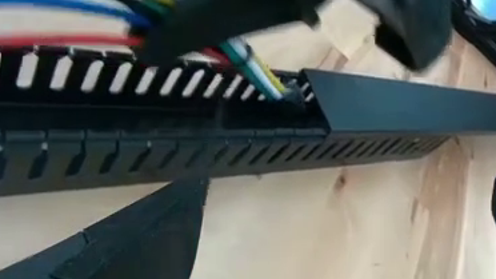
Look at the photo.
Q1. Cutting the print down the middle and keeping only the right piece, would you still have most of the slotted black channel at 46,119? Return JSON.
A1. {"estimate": "no"}

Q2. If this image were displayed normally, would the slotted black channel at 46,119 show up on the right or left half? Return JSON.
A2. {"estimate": "left"}

